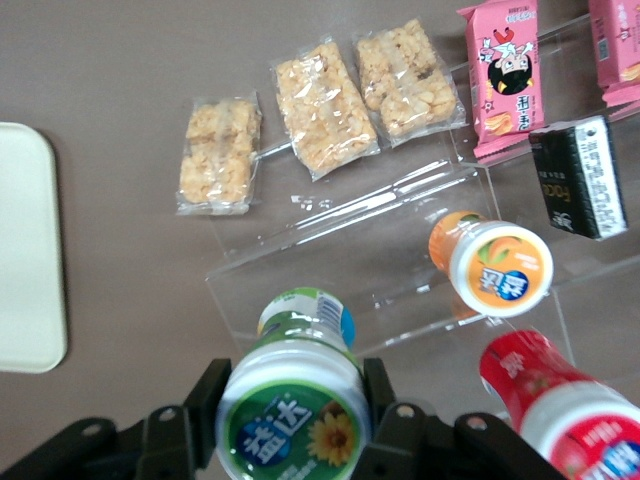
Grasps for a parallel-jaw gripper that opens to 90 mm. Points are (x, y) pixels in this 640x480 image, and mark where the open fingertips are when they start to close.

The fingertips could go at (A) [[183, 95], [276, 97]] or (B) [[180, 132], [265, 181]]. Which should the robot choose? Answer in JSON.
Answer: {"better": "B", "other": "slips"}

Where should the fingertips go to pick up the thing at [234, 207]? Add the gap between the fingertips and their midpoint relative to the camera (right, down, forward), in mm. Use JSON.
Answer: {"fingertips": [[178, 153], [269, 153]], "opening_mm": 86, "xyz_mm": [-93, -81, 357]}

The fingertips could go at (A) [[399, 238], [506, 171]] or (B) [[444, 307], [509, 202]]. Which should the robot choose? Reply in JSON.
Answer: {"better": "B", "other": "slips"}

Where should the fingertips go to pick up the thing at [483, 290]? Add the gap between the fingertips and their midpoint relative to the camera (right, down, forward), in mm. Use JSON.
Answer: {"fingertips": [[451, 309], [520, 210]], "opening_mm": 77, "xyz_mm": [104, 13, 248]}

